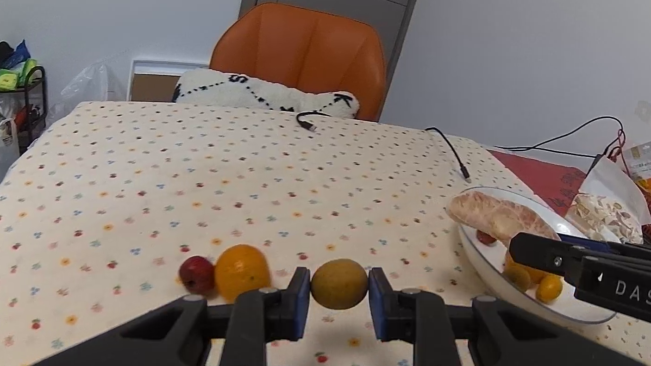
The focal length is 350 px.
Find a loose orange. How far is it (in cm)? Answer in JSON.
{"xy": [242, 272], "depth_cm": 19.0}
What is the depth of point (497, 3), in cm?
113.5
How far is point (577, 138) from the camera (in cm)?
87.4
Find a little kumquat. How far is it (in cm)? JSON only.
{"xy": [549, 287], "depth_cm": 26.4}
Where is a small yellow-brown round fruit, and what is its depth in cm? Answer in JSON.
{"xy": [339, 284], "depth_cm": 14.7}
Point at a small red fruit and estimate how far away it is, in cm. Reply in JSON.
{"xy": [197, 274], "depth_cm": 19.3}
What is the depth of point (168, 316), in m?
0.085
